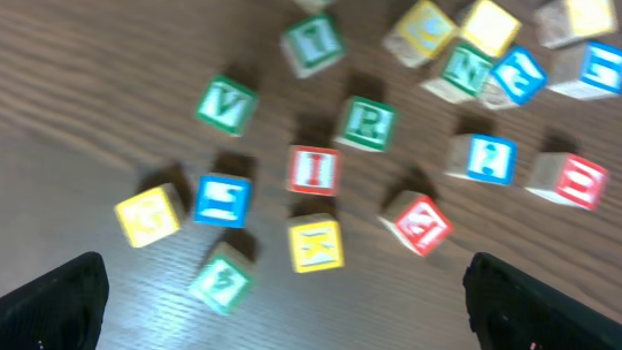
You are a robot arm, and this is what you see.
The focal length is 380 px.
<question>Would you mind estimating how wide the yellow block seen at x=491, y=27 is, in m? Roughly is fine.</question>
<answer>0.03</answer>
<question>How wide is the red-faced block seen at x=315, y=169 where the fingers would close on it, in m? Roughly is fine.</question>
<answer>0.03</answer>
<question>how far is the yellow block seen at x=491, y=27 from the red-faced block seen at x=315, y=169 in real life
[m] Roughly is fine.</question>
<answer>0.15</answer>
